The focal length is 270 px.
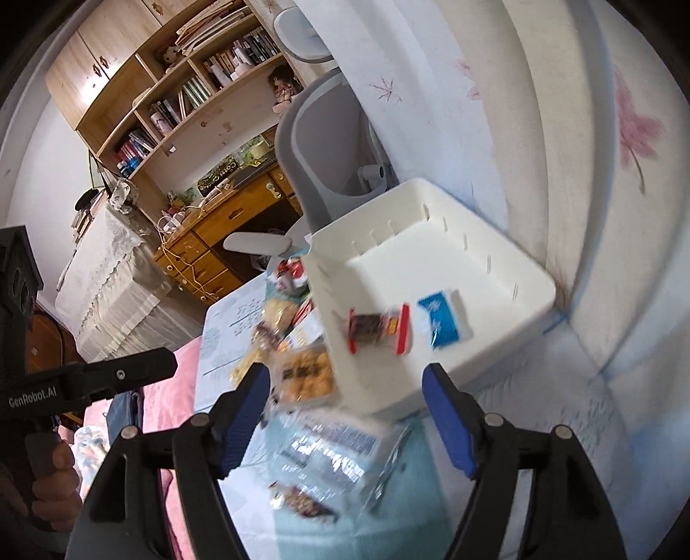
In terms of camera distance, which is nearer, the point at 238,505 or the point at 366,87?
the point at 238,505

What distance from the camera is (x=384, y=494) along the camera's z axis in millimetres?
237

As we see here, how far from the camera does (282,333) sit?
43.4 cm

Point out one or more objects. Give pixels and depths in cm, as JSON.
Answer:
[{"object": "white bin", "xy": [509, 263], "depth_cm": 27.3}, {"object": "blue packet", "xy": [444, 325], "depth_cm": 31.3}, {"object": "dark red-edged packet", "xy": [377, 330], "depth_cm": 35.8}]

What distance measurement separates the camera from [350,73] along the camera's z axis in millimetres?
354

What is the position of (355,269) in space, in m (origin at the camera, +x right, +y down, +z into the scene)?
(0.017, -0.050, 0.469)

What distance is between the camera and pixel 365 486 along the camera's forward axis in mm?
232

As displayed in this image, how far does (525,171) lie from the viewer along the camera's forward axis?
0.188 metres

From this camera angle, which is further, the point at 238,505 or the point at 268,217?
the point at 268,217

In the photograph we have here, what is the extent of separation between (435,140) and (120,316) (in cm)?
189.3

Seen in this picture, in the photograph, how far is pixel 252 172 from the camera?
1.016 metres

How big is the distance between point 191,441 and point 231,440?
1.4cm

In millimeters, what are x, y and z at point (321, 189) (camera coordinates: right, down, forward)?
(-56, -239, 550)

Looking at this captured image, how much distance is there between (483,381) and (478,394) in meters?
0.017

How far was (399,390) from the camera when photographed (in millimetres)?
307

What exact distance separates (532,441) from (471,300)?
294mm

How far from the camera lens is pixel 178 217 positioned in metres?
1.269

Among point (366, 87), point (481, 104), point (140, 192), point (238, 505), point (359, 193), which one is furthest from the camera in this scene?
point (140, 192)
